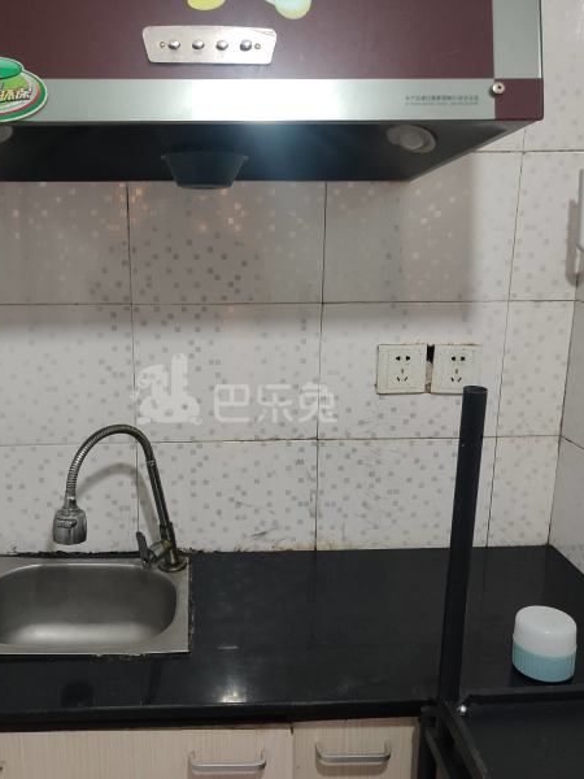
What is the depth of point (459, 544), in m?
0.851
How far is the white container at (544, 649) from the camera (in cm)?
105.1
